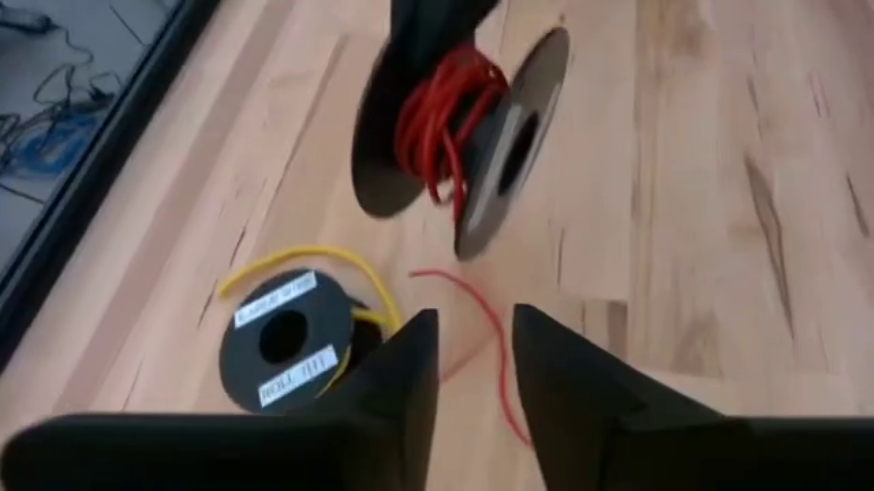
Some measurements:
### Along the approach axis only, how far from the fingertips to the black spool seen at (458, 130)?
0.8 inches

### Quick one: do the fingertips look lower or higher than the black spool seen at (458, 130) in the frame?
Lower

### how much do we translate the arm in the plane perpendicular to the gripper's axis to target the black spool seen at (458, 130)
Left: 0.2 inches, up: 1.8 inches

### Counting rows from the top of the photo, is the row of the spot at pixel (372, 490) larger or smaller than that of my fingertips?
Larger

